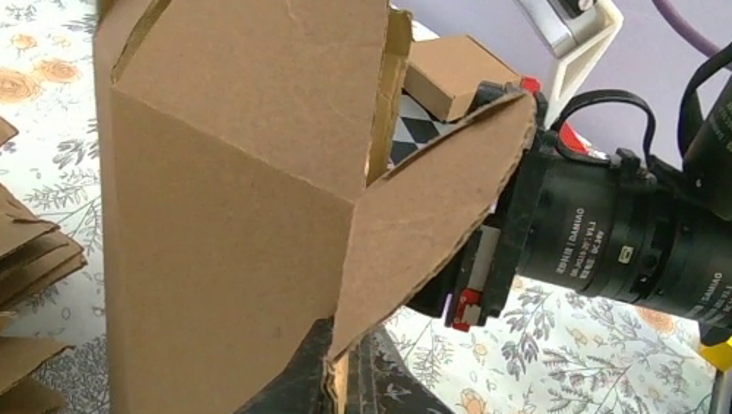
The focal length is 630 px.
### Which is farther out, the spot at (502, 326) or the spot at (25, 397)?
the spot at (502, 326)

### Which is farther out, the spot at (694, 345) or the spot at (726, 122)?
the spot at (694, 345)

### Which is farther out, the spot at (467, 395) or the spot at (549, 12)?
the spot at (467, 395)

### how far between the spot at (549, 12) and the spot at (694, 345)
approx. 39.8 cm

